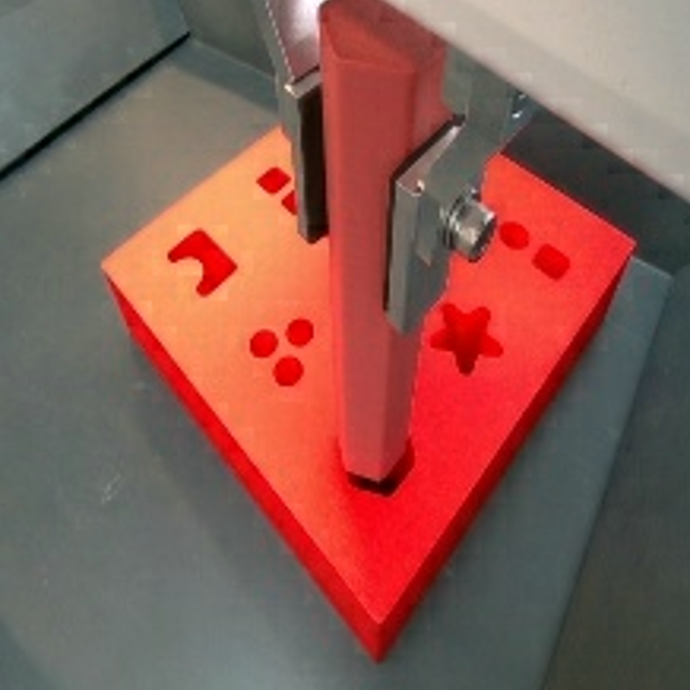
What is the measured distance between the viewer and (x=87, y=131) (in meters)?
0.456

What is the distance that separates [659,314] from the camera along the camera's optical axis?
1.086 feet

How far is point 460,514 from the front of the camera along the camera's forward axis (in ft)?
0.748

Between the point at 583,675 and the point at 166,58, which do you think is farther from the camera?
the point at 166,58

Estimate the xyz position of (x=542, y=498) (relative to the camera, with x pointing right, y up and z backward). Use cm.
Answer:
(11.0, -6.4, -27.2)

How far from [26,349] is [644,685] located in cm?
37.8

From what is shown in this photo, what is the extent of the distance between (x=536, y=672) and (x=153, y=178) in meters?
0.387

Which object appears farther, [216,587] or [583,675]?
[216,587]

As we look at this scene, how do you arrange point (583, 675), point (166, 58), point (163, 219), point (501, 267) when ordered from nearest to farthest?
1. point (583, 675)
2. point (501, 267)
3. point (163, 219)
4. point (166, 58)

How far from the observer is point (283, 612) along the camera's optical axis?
0.814 feet

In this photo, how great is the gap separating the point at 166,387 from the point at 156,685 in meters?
0.134

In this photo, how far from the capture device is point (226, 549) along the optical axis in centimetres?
26.5

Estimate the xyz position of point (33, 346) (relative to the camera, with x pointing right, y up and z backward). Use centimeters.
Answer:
(-21.4, -0.1, -33.6)

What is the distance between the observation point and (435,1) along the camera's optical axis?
75 mm

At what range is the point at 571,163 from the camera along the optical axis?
0.361 meters

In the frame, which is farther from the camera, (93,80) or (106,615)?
(93,80)

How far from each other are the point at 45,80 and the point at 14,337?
21.3cm

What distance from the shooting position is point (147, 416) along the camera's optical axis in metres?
0.307

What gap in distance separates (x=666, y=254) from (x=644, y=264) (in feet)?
0.047

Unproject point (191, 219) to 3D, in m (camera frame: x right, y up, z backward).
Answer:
(-0.098, 0.060, -0.316)

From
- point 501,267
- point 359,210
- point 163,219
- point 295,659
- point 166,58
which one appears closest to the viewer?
point 359,210

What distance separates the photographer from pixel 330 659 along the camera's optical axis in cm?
23.7

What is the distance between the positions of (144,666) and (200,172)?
0.294m
